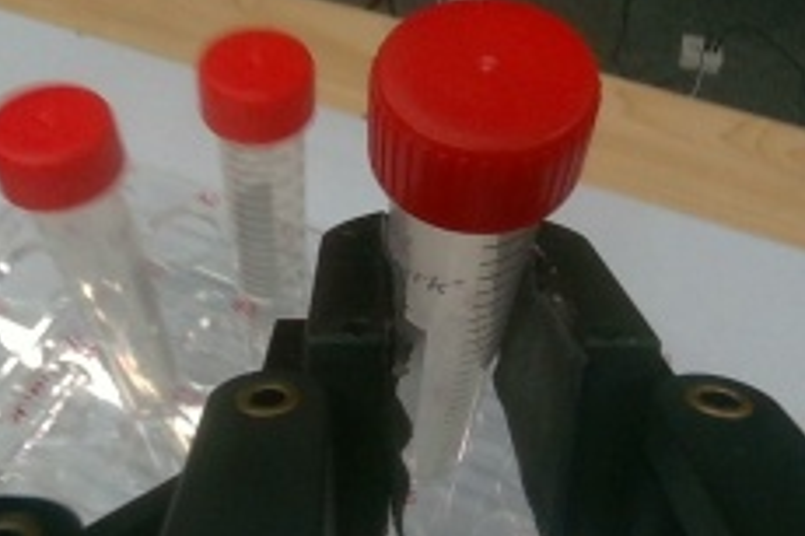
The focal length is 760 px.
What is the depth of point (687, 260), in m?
0.28
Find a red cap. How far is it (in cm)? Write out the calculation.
Location: (50, 145)
Edge pixels: (34, 87), (73, 204)
Apparent span = √((73 − 34)² + (204 − 87)²) = 123 px
True span ≈ 2.1 cm
Distance from the camera = focal length × true span ÷ apparent span = 760 × 2.1 ÷ 123 = 13.0 cm
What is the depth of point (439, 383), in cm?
9.7
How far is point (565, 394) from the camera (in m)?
0.08
